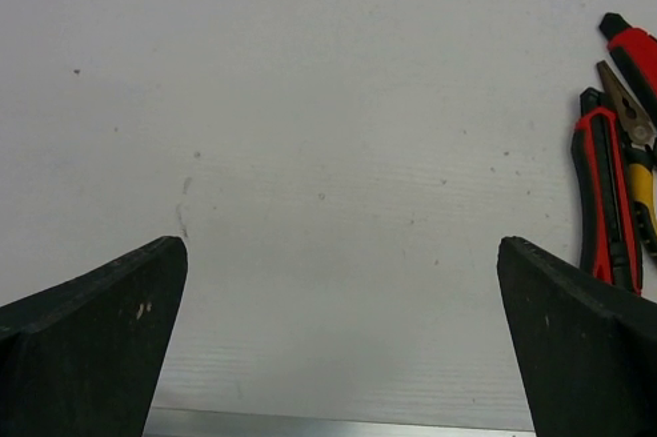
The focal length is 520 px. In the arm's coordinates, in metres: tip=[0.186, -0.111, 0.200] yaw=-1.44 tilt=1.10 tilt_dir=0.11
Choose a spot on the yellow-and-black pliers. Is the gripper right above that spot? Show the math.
Yellow-and-black pliers: at (645, 151)
Spot straight below the gripper: (343, 280)
Gap right in the image ≈ 0.212 m
Gap up in the image ≈ 0.087 m
Image right, in the arm's axes = (cos(yaw), sin(yaw)) = (cos(-1.44), sin(-1.44)) = (0.130, -0.991)
Image up, in the arm's axes = (-sin(yaw), cos(yaw)) = (0.991, 0.130)
Move = gap right × image right + gap up × image up = 0.212 × (0.130, -0.991) + 0.087 × (0.991, 0.130) = (0.114, -0.199) m
New position = tip + move = (0.186, -0.111) + (0.114, -0.199) = (0.300, -0.310) m
Distance to move = √(0.114² + (-0.199)²) = 0.229 m
Lined up (within 0.02 m)? 0.229 ≥ 0.02, so no
